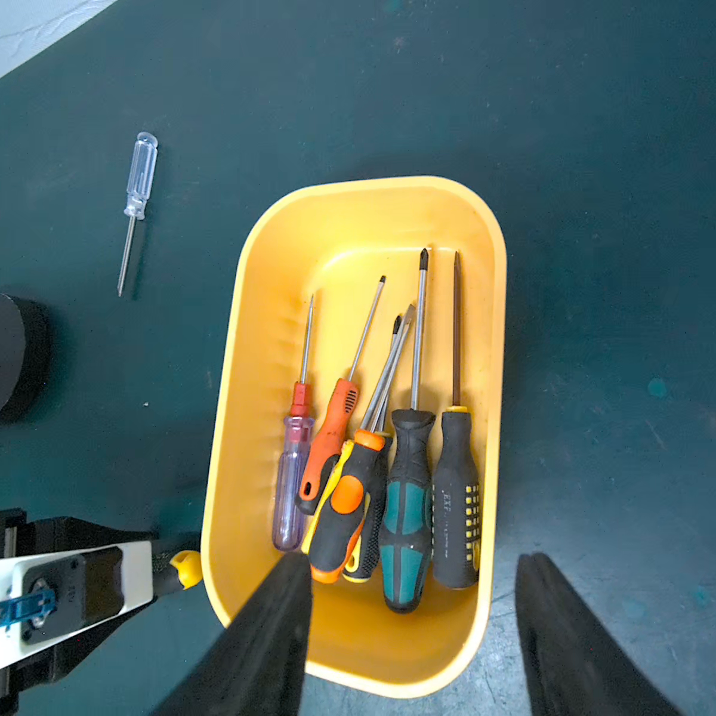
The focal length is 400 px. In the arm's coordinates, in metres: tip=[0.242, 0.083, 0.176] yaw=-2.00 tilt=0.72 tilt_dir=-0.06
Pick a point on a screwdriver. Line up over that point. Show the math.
Screwdriver: at (454, 481)
Spot straight below the gripper: (481, 498)
Offset right in the picture: about -0.014 m
Offset up in the picture: about 0.010 m
Picture right, in the arm's axes = (cos(yaw), sin(yaw)) = (cos(-2.00), sin(-2.00)) = (-0.416, -0.909)
Picture up, in the arm's axes = (-sin(yaw), cos(yaw)) = (0.909, -0.416)
Move = offset right * picture right + offset up * picture up = -0.014 * (-0.416, -0.909) + 0.010 * (0.909, -0.416) = (0.015, 0.009) m
New position = tip + move = (0.242, 0.083) + (0.015, 0.009) = (0.257, 0.092) m
Distance to move = sqrt(0.015^2 + 0.009^2) = 0.017 m
Already lined up (within 0.02 m)? 0.017 < 0.02, so yes
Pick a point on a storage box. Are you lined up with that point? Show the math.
Storage box: at (339, 234)
Spot straight below the gripper: (481, 498)
Offset right in the picture: about -0.094 m
Offset up in the picture: about 0.167 m
Picture right, in the arm's axes = (cos(yaw), sin(yaw)) = (cos(-2.00), sin(-2.00)) = (-0.416, -0.909)
Picture up, in the arm's axes = (-sin(yaw), cos(yaw)) = (0.909, -0.416)
Move = offset right * picture right + offset up * picture up = -0.094 * (-0.416, -0.909) + 0.167 * (0.909, -0.416) = (0.191, 0.016) m
New position = tip + move = (0.242, 0.083) + (0.191, 0.016) = (0.433, 0.099) m
Distance to move = sqrt(0.191^2 + 0.016^2) = 0.192 m
Lined up (within 0.02 m)? 0.192 >= 0.02, so no
